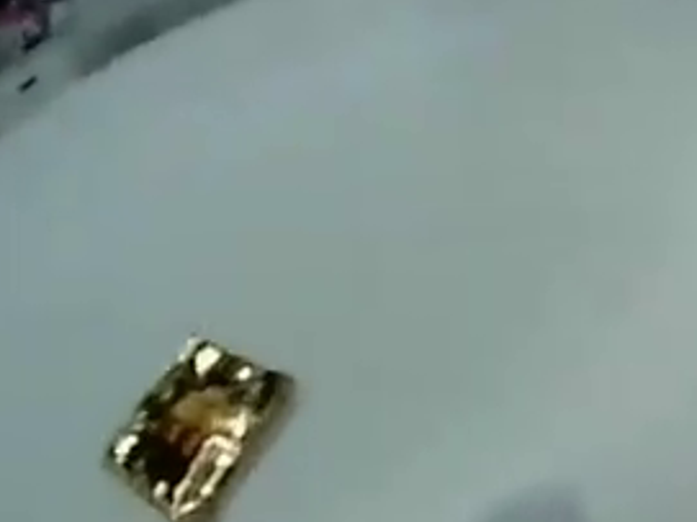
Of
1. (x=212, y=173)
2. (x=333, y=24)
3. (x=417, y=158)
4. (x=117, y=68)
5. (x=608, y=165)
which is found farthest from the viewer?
(x=117, y=68)

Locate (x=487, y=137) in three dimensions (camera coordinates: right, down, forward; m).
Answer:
(0.068, -0.065, 0.274)

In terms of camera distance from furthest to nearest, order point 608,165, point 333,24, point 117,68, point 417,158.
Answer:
point 117,68 > point 333,24 > point 417,158 > point 608,165

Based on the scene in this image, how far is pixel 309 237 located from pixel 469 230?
0.071m

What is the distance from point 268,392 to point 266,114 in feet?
0.804

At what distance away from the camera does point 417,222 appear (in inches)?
9.08

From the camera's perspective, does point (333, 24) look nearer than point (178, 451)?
No

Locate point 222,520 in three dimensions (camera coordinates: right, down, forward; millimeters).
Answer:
(-42, 75, 151)

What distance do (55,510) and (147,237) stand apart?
0.512ft

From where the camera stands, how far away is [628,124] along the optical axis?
0.258 m

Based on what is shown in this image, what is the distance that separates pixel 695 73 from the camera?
30.2 cm

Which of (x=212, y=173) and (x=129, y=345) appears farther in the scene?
(x=212, y=173)

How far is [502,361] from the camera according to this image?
16.5 centimetres

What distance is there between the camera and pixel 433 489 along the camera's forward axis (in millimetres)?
139

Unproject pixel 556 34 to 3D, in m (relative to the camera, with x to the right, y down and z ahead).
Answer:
(0.148, -0.187, 0.388)

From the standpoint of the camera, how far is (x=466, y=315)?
18.4cm

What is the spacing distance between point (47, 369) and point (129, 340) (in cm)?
5.5

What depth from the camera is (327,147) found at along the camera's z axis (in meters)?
0.308

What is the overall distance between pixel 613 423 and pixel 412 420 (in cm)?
6.0

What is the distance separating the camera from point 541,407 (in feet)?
0.485

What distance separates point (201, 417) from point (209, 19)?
0.784 meters

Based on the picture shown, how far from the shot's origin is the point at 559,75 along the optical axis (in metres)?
0.321

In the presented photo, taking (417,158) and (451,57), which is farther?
(451,57)
